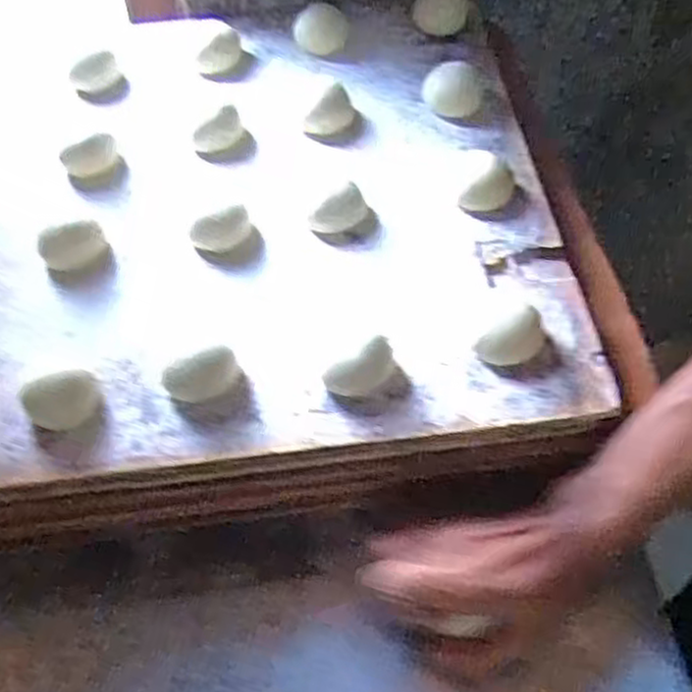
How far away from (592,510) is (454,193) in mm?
236

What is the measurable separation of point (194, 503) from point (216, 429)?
0.06 metres

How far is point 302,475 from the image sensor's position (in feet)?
1.49

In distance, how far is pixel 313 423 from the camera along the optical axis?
0.44 m

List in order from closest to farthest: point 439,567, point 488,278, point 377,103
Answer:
1. point 439,567
2. point 488,278
3. point 377,103

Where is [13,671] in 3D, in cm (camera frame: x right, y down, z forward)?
(-20.2, 19.8, 44.4)

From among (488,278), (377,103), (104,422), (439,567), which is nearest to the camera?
(439,567)

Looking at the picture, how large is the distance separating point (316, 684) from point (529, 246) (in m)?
0.31

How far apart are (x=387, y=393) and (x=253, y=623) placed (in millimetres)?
160

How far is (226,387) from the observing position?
1.470ft

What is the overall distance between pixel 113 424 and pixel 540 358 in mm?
257

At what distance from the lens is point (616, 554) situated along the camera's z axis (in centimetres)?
41.9

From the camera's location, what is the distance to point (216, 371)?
447 mm

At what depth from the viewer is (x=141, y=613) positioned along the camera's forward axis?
454 millimetres

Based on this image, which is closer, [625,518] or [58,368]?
[625,518]

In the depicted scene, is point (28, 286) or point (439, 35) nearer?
point (28, 286)

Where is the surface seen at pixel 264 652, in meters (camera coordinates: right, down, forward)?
(-0.048, 0.180, 0.434)

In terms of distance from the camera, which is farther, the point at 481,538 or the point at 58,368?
the point at 58,368

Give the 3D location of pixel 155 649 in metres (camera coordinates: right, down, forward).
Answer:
(-0.113, 0.181, 0.439)

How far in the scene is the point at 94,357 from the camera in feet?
1.55

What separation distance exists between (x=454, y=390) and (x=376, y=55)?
1.084 ft

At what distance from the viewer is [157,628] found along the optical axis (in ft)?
1.46

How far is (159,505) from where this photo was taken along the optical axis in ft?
1.51
